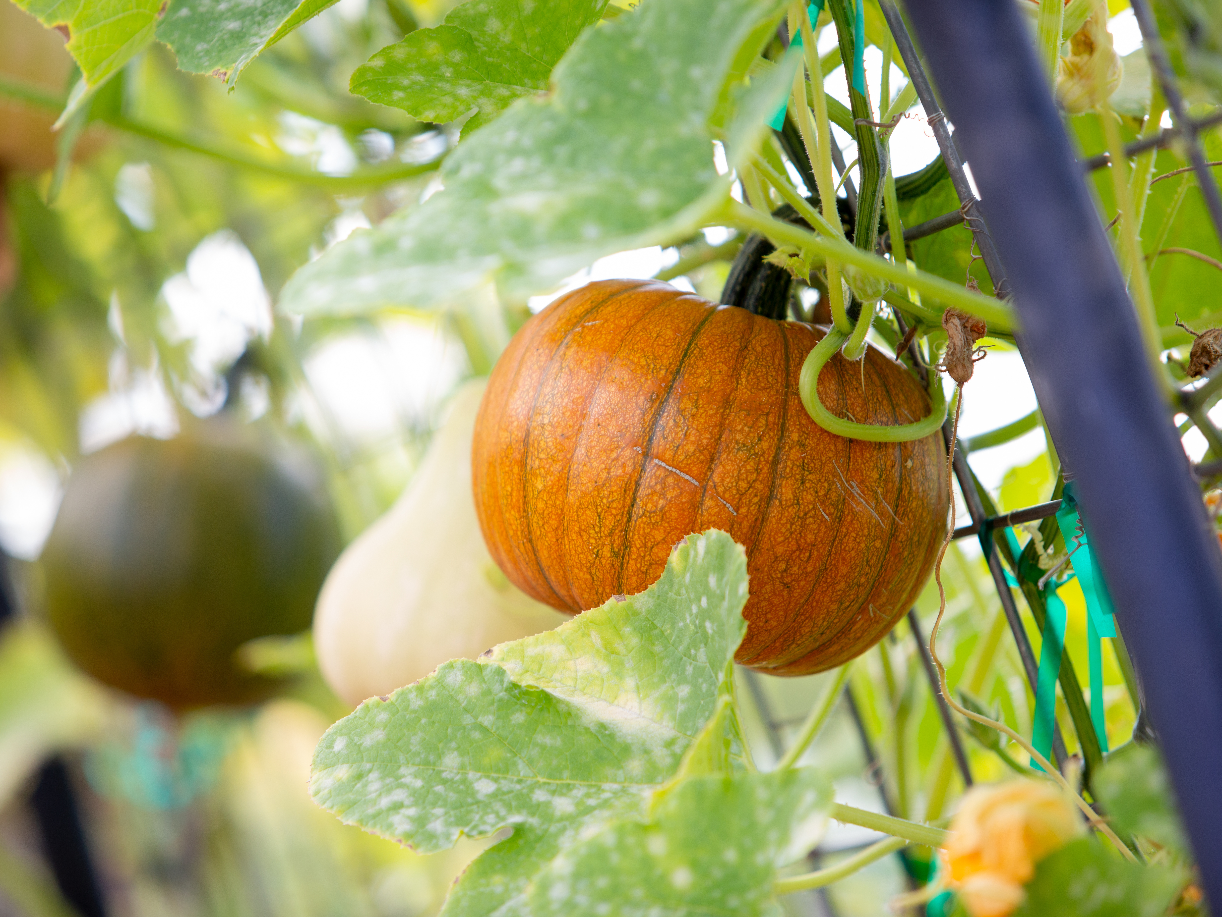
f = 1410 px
Q: Tell me how far into the scene the orange pumpkin @ (702, 459) sits, measured from the camera.
a) 244 millimetres
b) 488 millimetres
A: b) 488 millimetres
Q: The point at (646, 340) — depth?
a) 271 millimetres
b) 504 millimetres
c) 940 millimetres
d) 145 millimetres
A: b) 504 millimetres
Q: From this vantage point, how far off is the teal plastic ribbon @ (1090, 599)?
a) 439 millimetres
b) 863 millimetres
c) 616 millimetres
A: a) 439 millimetres
Q: Tell me the distance from the viewpoint to the point at (486, 700).
a) 265 millimetres
b) 471 millimetres
c) 150 millimetres
d) 84 millimetres
A: b) 471 millimetres
Q: What distance separates the teal plastic ribbon @ (1090, 599) from the orange pumpkin @ (702, 459)?
a) 132 millimetres
b) 492 millimetres
c) 317 millimetres
d) 204 millimetres
A: a) 132 millimetres
Q: Find the distance between the point at (652, 656) and the camera.
a) 473 millimetres
b) 922 millimetres
A: a) 473 millimetres
